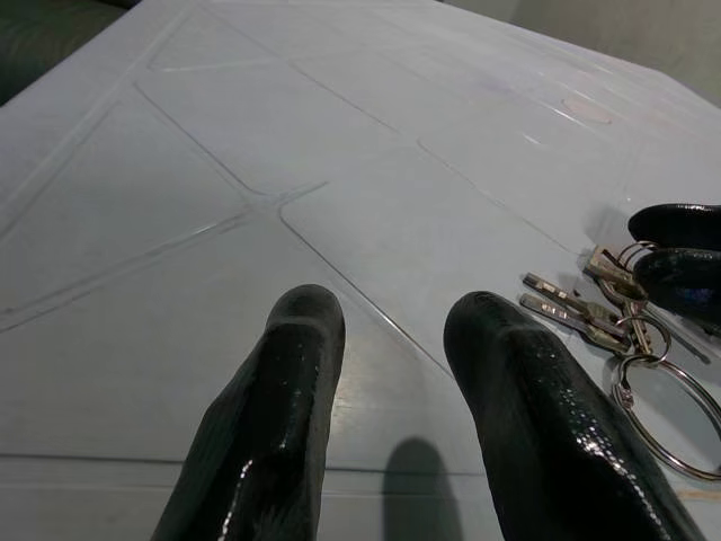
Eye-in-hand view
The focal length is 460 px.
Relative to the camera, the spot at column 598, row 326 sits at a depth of 16.3 cm.
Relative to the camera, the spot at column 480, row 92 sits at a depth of 36.8 cm.
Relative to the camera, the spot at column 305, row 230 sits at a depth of 16.0 cm.
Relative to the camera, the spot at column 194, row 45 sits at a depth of 26.7 cm.
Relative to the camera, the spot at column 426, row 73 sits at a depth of 36.5 cm.
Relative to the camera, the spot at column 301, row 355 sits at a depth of 7.7 cm.
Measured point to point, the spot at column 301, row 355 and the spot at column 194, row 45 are 25.7 cm apart.
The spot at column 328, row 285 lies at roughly 14.2 cm from the camera.
